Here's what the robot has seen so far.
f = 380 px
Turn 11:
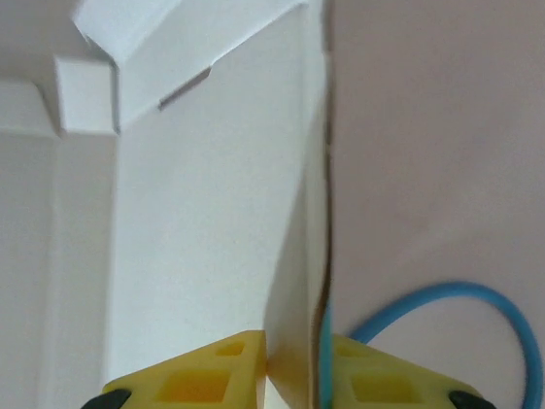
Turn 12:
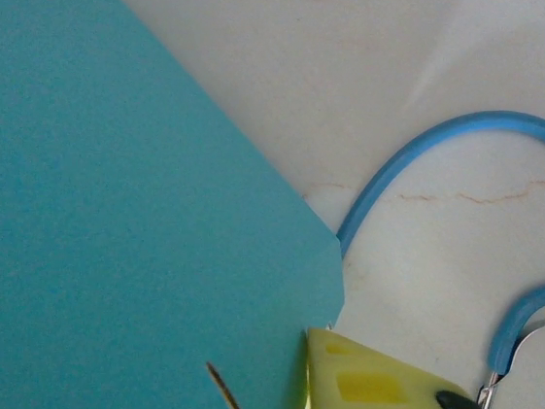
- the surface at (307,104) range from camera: 20.4 cm.
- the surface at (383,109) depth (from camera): 19.6 cm.
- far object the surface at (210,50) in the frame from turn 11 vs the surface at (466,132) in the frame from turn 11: The surface at (466,132) in the frame from turn 11.
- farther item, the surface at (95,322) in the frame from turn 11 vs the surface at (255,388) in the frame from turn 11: The surface at (95,322) in the frame from turn 11.
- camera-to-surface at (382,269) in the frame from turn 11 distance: 22.4 cm.
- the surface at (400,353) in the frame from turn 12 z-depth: 18.9 cm.
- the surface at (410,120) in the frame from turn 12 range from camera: 19.4 cm.
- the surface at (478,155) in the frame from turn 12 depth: 18.7 cm.
